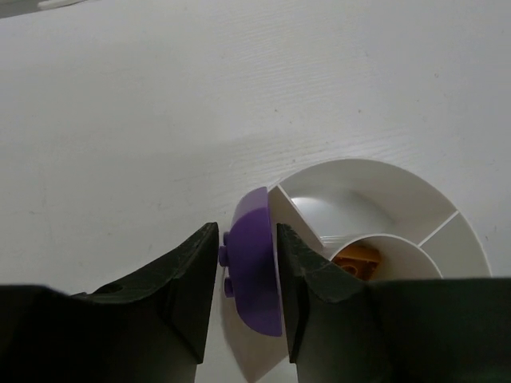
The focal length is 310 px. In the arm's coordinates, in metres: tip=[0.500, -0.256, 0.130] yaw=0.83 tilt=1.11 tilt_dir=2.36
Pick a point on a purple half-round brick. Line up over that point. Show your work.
Purple half-round brick: at (255, 263)
Where the gripper would land: (245, 229)
Error right in the picture ~ 0.004 m
Error up in the picture ~ -0.016 m
Picture right, in the arm's axes = (cos(yaw), sin(yaw)) = (cos(0.83), sin(0.83)) = (0.675, 0.738)
Picture up, in the arm's axes = (-sin(yaw), cos(yaw)) = (-0.738, 0.675)
Move = error right * picture right + error up * picture up = 0.004 * (0.675, 0.738) + (-0.016) * (-0.738, 0.675) = (0.015, -0.008) m
Goal = tip + move = (0.500, -0.256) + (0.015, -0.008) = (0.515, -0.264) m
Distance to move = sqrt(0.015**2 + (-0.008)**2) = 0.017 m
Lined up before moving (within 0.02 m)? 0.017 < 0.02, so yes
